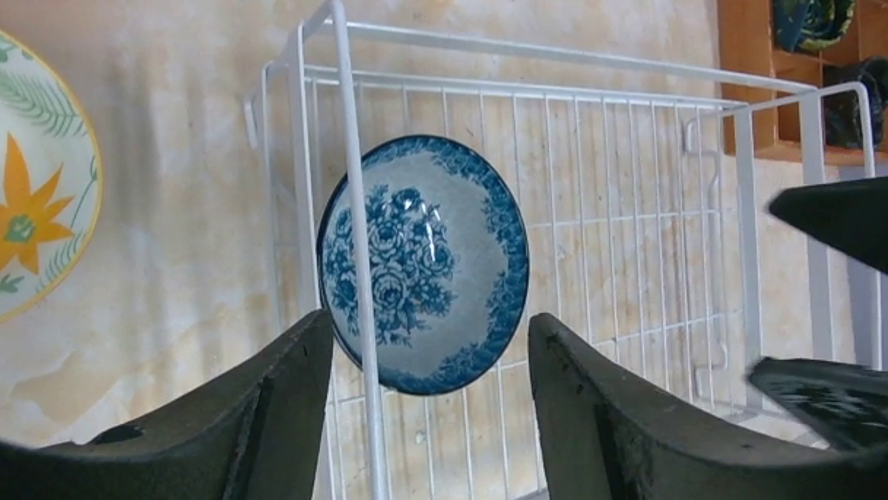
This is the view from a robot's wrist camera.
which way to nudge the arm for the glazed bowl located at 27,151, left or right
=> left
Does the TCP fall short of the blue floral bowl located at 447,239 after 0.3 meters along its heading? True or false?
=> false
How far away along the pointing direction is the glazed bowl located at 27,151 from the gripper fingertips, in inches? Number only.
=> 4.3
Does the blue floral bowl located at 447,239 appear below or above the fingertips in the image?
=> above
